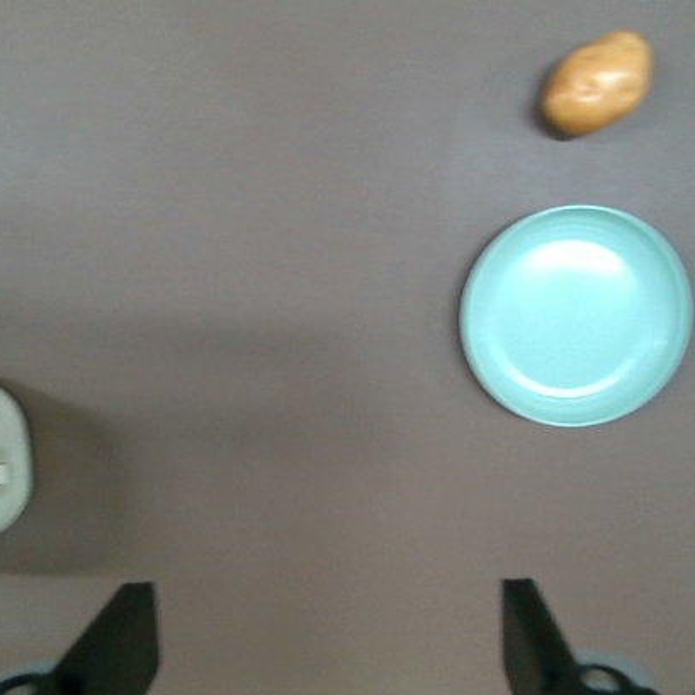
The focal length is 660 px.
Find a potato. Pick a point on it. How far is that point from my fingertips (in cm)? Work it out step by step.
Where the fingertips would meet: at (335, 579), depth ≈ 15.5 cm
Potato: at (597, 85), depth ≈ 51.5 cm
Ahead = object depth − fingertip depth = 51.5 − 15.5 = 36.0 cm
Right of the fingertips ≈ 18.4 cm
Down from the fingertips ≈ -26.6 cm
Distance = √(ahead² + right² + down²) = √(36.0² + 18.4² + (-26.6)²) = 48.4 cm
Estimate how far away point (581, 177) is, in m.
0.578
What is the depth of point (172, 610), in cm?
66.1
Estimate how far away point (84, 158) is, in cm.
58.8
